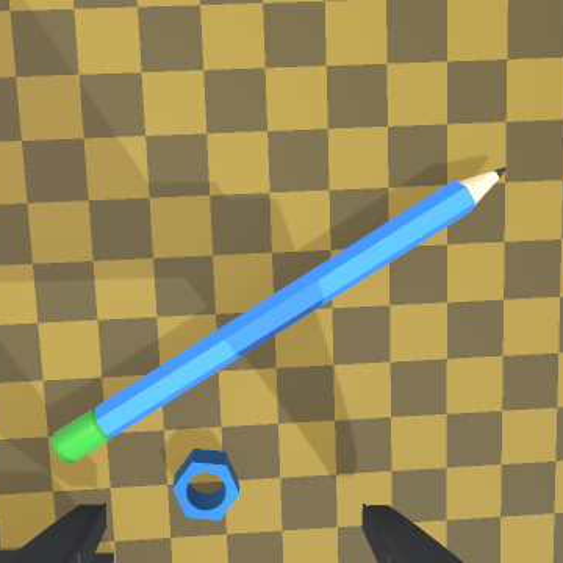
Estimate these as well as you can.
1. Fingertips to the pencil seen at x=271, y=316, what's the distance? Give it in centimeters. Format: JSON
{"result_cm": 5.6}
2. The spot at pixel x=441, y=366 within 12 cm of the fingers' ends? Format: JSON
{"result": true}
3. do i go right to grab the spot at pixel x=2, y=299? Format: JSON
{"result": false}
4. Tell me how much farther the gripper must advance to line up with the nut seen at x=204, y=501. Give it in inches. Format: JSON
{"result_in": 0.2}
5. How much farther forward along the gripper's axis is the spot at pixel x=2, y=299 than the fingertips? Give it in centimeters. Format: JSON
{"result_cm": 0.6}
